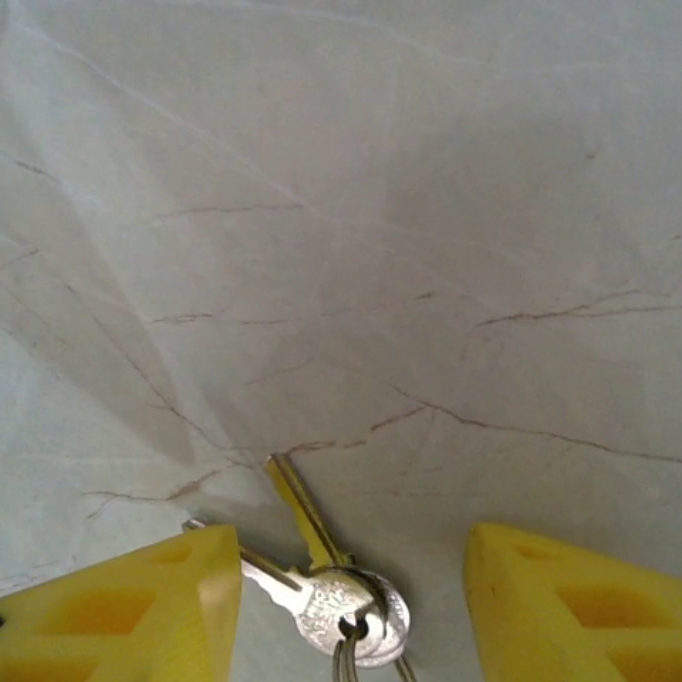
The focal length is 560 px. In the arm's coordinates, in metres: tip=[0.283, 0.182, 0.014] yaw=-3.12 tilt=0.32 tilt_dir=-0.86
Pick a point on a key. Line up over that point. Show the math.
Key: at (321, 587)
Spot straight below the gripper: (356, 539)
Gap right in the image ~ -0.005 m
Gap up in the image ~ -0.008 m
Image right, in the arm's axes = (cos(yaw), sin(yaw)) = (cos(-3.12), sin(-3.12)) = (-1.000, -0.022)
Image up, in the arm's axes = (-sin(yaw), cos(yaw)) = (0.022, -1.000)
Move = gap right * image right + gap up * image up = -0.005 * (-1.000, -0.022) + (-0.008) * (0.022, -1.000) = (0.005, 0.008) m
New position = tip + move = (0.283, 0.182) + (0.005, 0.008) = (0.288, 0.190) m
Distance to move = sqrt(0.005**2 + 0.008**2) = 0.009 m
Lined up already (within 0.02 m)? 0.009 < 0.02, so yes
